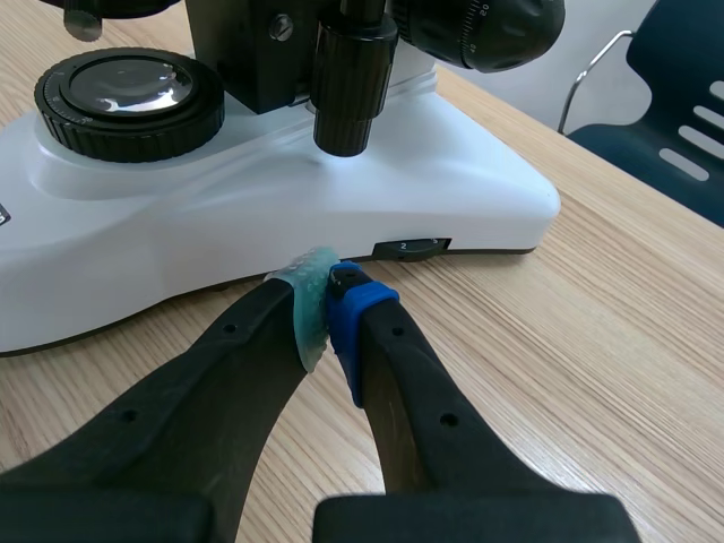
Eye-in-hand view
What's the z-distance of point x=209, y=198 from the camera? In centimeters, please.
17.0 cm
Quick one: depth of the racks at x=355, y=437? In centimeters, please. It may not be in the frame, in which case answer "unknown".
unknown
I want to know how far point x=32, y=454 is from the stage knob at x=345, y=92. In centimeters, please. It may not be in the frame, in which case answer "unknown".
17.0 cm
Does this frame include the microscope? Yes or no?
Yes
